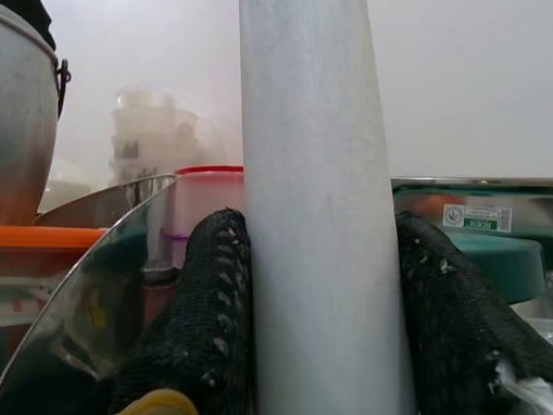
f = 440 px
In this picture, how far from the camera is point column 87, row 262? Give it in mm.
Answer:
approx. 442 millimetres
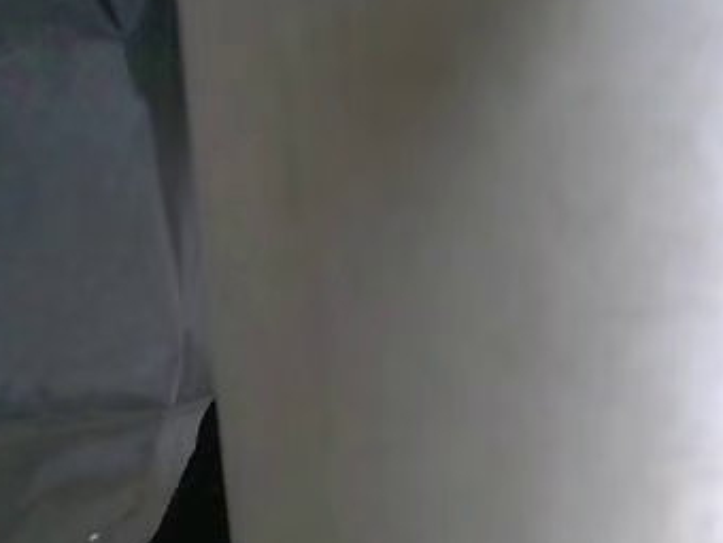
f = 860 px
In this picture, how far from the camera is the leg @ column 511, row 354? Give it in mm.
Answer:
approx. 49 millimetres
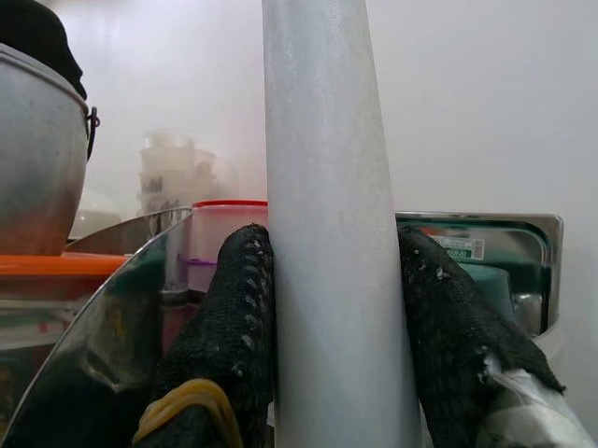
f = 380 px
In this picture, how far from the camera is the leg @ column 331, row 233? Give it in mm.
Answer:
approx. 79 millimetres
